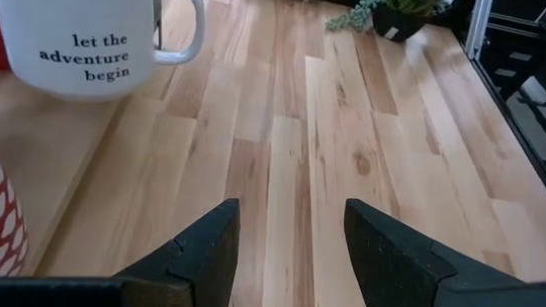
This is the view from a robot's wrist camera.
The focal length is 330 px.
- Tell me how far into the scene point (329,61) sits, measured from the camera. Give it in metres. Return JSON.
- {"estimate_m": 0.511}
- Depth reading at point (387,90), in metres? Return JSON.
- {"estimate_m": 0.492}
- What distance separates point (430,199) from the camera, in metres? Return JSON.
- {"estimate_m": 0.369}
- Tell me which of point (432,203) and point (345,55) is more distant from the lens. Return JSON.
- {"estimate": "point (345,55)"}
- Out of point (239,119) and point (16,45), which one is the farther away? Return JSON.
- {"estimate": "point (239,119)"}
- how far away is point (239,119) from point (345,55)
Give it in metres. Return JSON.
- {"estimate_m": 0.243}
